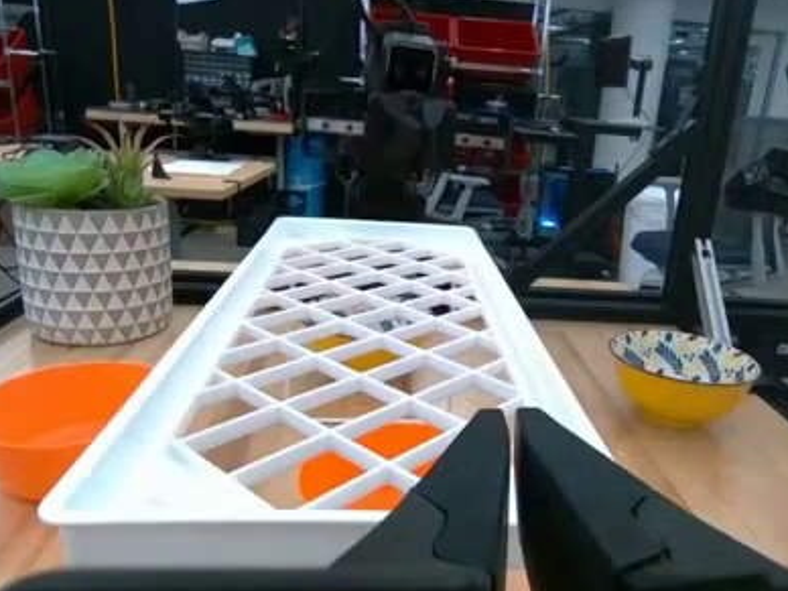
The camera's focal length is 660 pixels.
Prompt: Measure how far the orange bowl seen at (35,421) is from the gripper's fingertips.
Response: about 43.2 cm

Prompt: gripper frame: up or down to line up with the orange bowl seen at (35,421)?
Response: down

